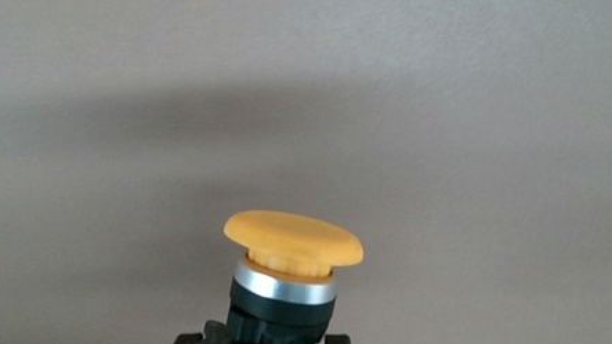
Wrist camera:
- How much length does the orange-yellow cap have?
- It's 3.8 centimeters long.
